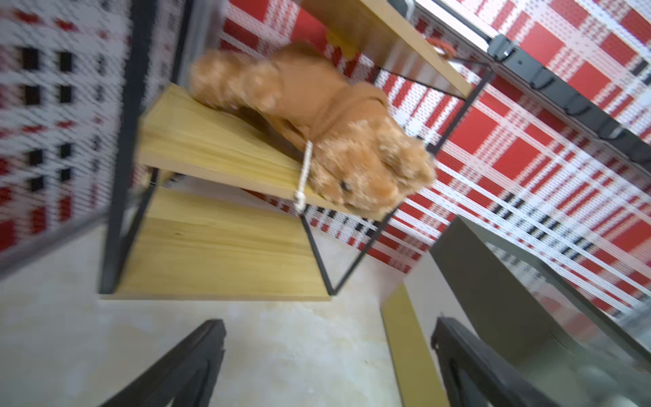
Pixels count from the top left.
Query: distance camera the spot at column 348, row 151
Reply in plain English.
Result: Roughly 225 millimetres from the viewpoint.
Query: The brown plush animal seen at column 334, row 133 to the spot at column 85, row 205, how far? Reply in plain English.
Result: They're about 401 millimetres apart.
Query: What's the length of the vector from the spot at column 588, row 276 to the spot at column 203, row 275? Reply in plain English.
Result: Just about 898 millimetres.
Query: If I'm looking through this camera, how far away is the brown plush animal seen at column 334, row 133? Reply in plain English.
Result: I'd say 234 millimetres.
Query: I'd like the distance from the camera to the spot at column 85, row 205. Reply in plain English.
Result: That's 348 millimetres.
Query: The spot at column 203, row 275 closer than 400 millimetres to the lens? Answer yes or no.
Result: Yes
